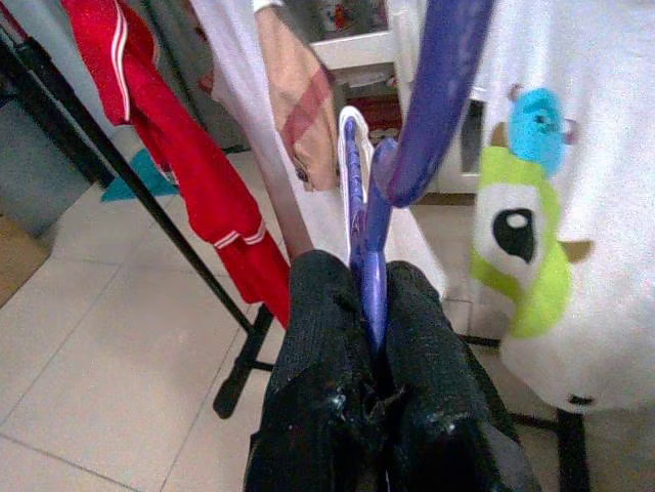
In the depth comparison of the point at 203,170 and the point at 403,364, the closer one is the point at 403,364.
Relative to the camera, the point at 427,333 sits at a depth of 3 in.
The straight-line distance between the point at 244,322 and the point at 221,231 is 20 in.
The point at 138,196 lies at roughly 24 in from the camera.
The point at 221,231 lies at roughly 19 in from the camera.
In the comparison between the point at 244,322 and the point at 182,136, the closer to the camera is the point at 182,136.
